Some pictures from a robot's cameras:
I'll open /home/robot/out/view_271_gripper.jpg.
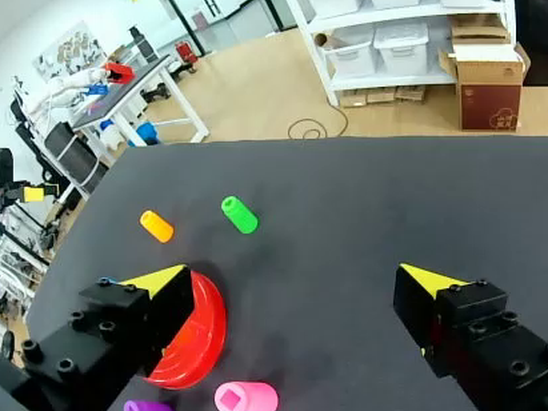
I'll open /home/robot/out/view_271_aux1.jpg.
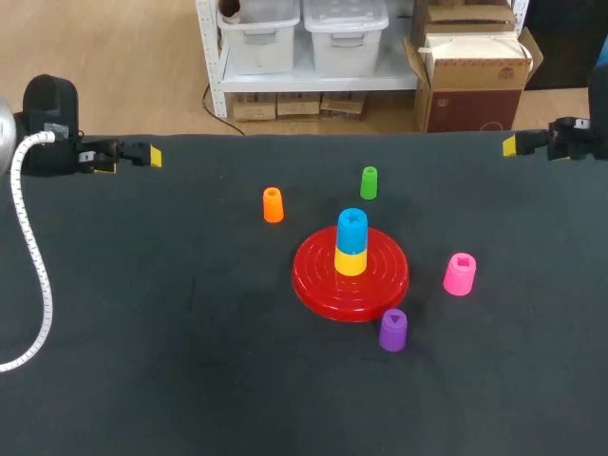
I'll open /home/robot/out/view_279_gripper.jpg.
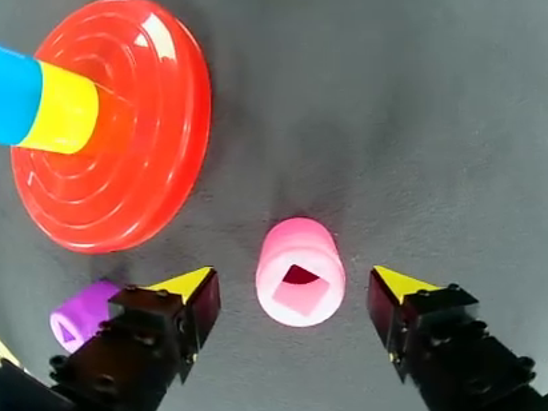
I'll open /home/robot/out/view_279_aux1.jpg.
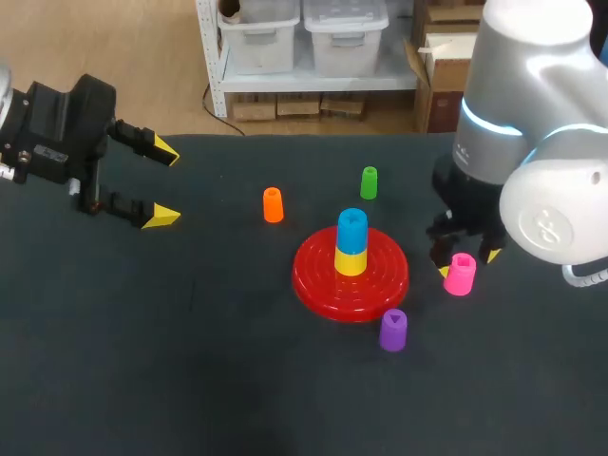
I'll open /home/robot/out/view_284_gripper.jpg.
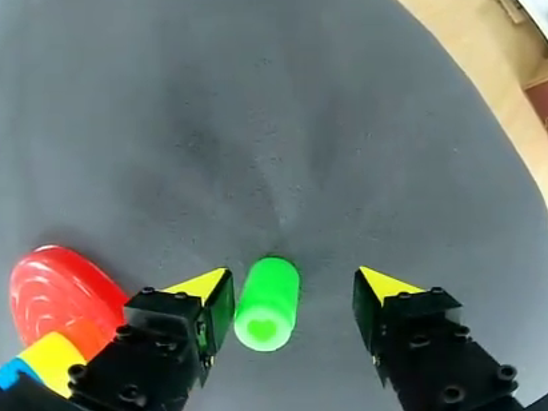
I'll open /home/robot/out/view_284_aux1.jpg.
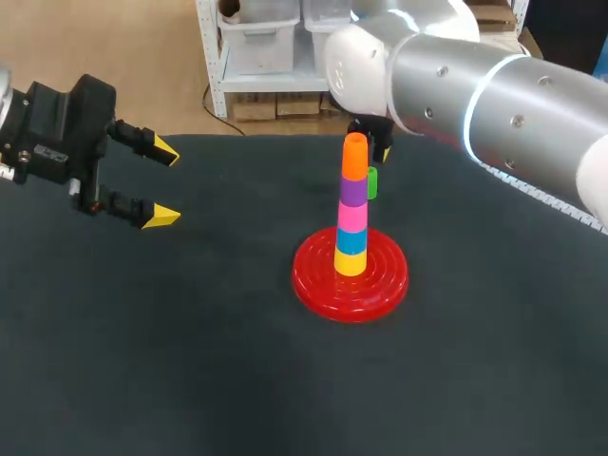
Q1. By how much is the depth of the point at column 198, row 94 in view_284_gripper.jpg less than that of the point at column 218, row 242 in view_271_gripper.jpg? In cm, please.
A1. 26.0 cm

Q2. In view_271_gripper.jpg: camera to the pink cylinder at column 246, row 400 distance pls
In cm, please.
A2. 19.9 cm

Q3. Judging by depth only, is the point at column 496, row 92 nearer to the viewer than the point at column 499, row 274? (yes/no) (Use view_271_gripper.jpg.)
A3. No

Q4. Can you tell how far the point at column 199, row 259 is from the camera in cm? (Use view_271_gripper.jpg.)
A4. 40.2 cm

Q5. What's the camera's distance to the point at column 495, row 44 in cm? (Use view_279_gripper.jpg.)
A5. 13.0 cm

